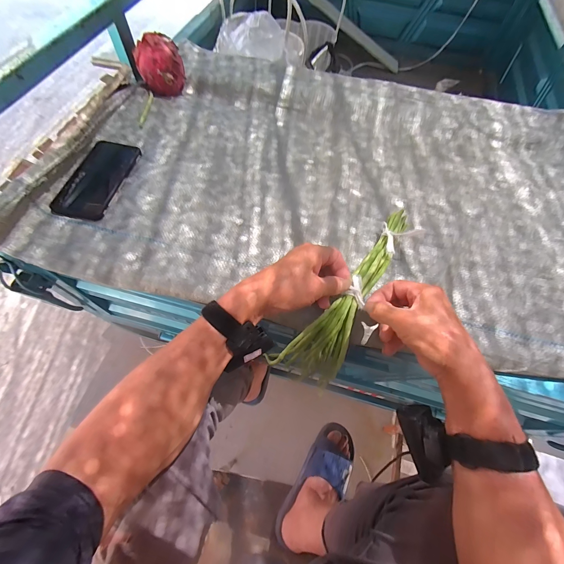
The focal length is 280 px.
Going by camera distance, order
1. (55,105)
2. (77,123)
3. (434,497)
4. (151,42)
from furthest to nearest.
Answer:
1. (55,105)
2. (151,42)
3. (77,123)
4. (434,497)

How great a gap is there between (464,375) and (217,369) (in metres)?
0.25

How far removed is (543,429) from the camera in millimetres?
563

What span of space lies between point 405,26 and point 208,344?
1660 mm

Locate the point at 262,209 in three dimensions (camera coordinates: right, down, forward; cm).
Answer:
(-3.4, -12.5, 47.8)

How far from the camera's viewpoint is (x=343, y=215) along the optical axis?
473 millimetres

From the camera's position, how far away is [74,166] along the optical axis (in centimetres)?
48.4

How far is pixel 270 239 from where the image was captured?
0.44m

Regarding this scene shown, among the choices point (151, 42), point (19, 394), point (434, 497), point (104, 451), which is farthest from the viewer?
point (19, 394)

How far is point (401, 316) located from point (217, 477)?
0.63 metres

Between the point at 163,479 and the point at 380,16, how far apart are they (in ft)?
5.88

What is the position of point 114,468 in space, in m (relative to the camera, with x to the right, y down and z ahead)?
(-0.146, 0.162, 0.242)

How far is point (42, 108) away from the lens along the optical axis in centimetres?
191.5

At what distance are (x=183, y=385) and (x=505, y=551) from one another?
0.30m

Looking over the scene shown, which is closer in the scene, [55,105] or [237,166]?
[237,166]

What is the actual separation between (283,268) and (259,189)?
0.25 meters

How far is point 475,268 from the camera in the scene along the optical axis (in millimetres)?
438

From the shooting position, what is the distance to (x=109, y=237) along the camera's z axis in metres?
0.43

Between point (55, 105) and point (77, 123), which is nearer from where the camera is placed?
point (77, 123)

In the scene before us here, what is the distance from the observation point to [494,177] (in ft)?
1.79

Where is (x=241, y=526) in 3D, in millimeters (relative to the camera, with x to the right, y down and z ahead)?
(-93, 557, 636)

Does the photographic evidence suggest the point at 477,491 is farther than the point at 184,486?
No

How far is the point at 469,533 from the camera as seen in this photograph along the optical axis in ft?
0.79
